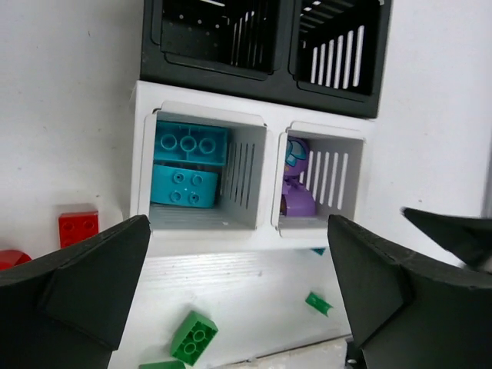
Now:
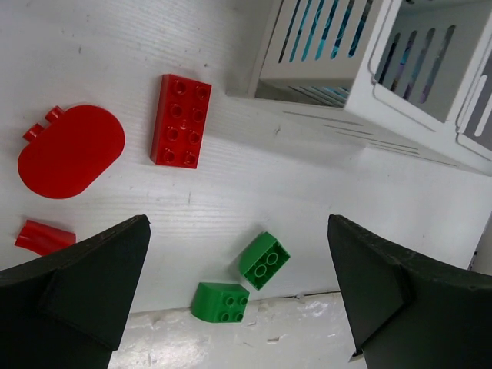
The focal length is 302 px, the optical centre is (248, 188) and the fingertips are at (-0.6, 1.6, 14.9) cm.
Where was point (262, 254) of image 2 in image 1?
[188, 333]
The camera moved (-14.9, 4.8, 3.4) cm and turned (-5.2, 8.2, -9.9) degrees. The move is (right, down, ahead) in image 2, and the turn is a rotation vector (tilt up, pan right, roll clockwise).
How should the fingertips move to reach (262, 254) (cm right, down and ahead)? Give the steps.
Same point in image 1: (188, 333)
Lens distortion: small
With the camera's turn undone = (188, 333) rotated by (5.2, -8.2, 9.9) degrees = (122, 290)
Shift in x = 122 − 262 = -140 px
Pixels from centre = 122 − 248 = -126 px
Depth = (focal length × move right − pixels from centre × move ahead) / shift = (302 × (-14.9) − (-126) × 3.4) / (-140) = (-4499.8 − (-428.4)) / (-140) = -4071.4 / (-140) = 29.1 cm
Right of the camera = (x − centre x) × depth / focal length = (262 − 248) × 29.1 / 302 = 1.3 cm
Down from the camera = (y − centre y) × depth / focal length = (254 − 188) × 29.1 / 302 = 6.4 cm
From the fingertips = (right, down, depth) − fingertips = (1.3, 6.4, 29.1) − (-0.6, 1.6, 14.9) = (1.9, 4.8, 14.2) cm
Between the fingers? no
